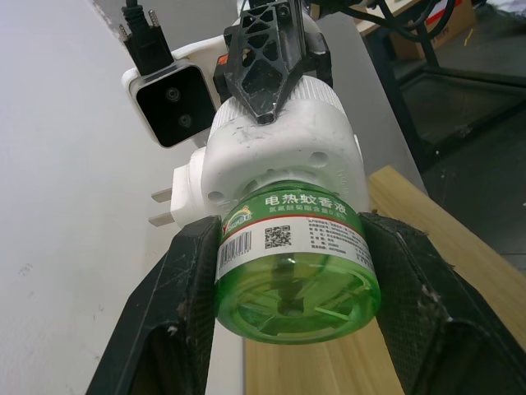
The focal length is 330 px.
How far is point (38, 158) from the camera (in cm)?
27.4
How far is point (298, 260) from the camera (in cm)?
6.8
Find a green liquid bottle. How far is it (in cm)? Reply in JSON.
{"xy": [291, 271], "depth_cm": 6.9}
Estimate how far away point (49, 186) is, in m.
0.268
